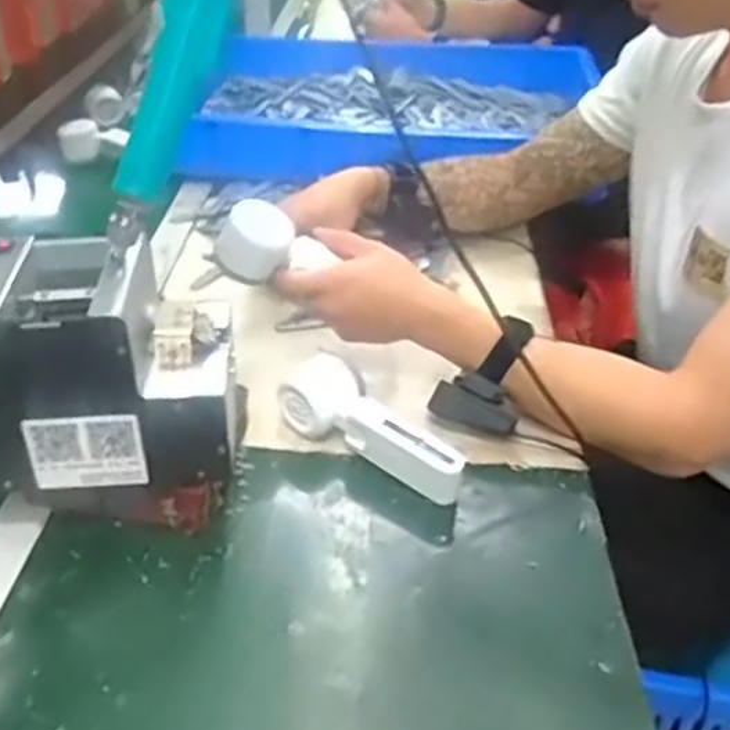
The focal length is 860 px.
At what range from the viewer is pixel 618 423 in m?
0.682

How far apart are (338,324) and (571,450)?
0.689 feet

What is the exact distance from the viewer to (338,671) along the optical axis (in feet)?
1.721

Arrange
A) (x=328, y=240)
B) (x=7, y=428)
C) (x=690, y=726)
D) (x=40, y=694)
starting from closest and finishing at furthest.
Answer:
(x=40, y=694) < (x=7, y=428) < (x=328, y=240) < (x=690, y=726)

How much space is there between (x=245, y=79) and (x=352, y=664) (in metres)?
1.016

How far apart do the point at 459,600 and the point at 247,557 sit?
14.4 cm

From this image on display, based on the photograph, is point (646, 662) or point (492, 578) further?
point (646, 662)

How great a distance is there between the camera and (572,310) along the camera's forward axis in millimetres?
1404

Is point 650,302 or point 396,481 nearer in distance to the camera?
point 396,481

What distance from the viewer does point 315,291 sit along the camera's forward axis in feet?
2.309

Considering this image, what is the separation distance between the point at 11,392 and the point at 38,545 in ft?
0.408

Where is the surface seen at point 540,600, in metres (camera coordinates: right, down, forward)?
(0.113, 0.153, 0.582)

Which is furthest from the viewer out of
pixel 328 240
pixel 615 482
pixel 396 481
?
pixel 615 482

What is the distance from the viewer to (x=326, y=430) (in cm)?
67.8

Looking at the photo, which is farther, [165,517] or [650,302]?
[650,302]

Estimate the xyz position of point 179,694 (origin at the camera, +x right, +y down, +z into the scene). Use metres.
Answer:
(-0.108, 0.190, 0.498)

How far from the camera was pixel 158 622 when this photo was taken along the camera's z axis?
0.541m

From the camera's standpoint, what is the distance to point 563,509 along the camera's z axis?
0.645m

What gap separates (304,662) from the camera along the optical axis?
526mm

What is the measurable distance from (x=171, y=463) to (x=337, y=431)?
15.2 cm

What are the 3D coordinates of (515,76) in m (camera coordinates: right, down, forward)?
(0.232, -0.448, 1.329)

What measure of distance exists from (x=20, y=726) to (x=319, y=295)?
38.0 cm

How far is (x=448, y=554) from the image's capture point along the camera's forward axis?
0.606 metres
